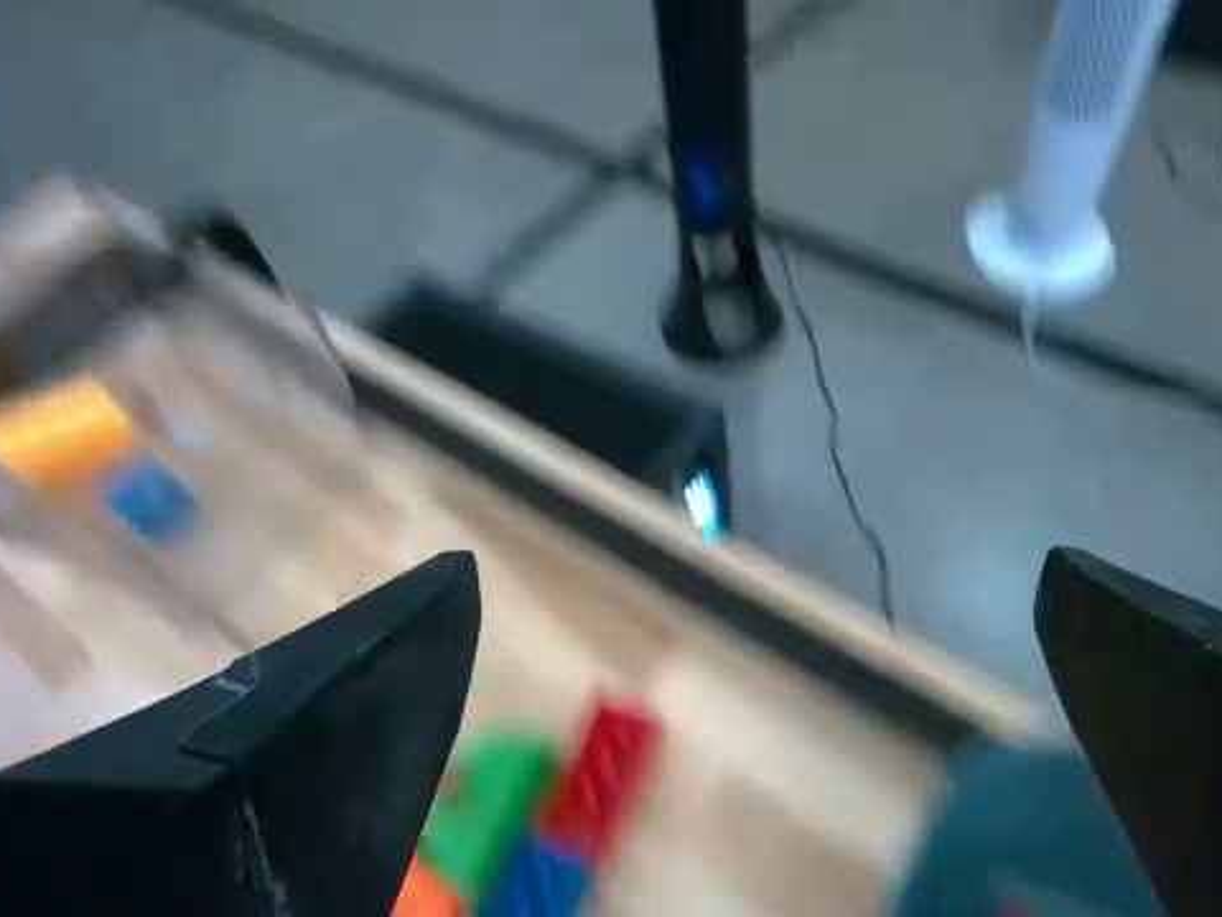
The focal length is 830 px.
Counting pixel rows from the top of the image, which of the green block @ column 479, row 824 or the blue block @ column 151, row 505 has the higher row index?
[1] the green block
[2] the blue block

[1] the green block

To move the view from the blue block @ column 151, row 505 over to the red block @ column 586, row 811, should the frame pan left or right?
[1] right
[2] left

[1] right

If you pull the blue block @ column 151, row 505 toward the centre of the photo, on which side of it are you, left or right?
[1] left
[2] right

[2] right

